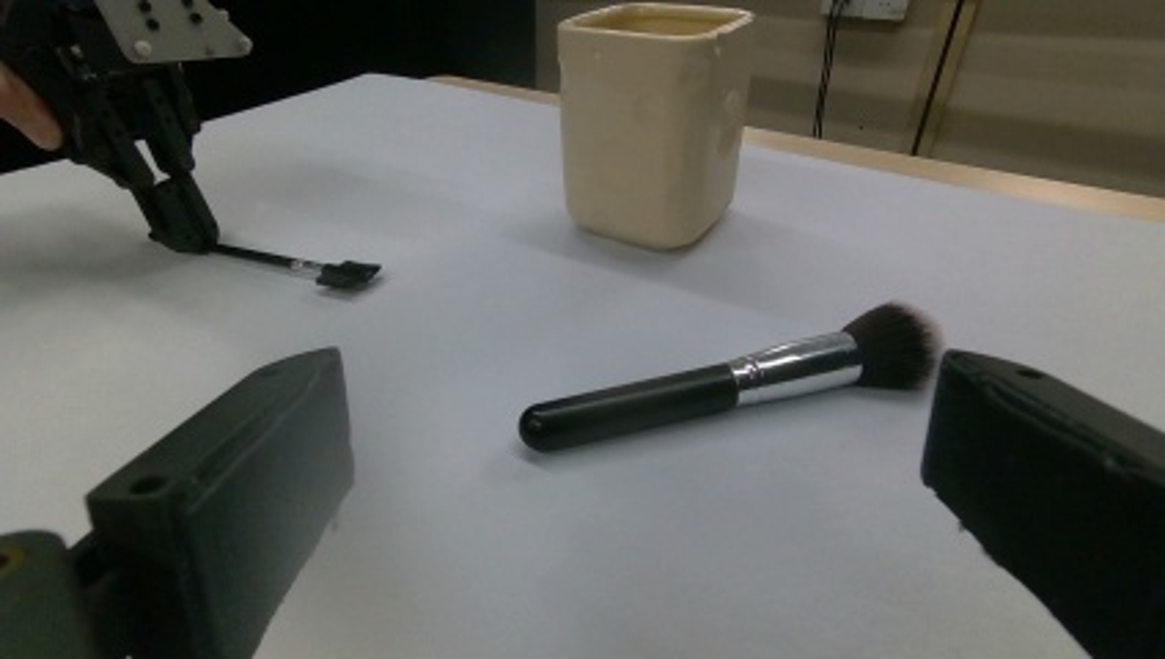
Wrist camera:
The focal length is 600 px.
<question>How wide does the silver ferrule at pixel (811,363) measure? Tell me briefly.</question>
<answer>0.019 m wide.</answer>
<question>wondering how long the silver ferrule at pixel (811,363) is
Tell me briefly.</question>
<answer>It comes to about 0.049 m.</answer>
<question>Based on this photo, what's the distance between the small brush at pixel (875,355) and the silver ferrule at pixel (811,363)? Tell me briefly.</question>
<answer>Roughly 0.025 m.</answer>
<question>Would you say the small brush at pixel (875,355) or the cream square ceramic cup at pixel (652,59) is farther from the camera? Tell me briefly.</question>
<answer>The cream square ceramic cup, it's more distant.</answer>
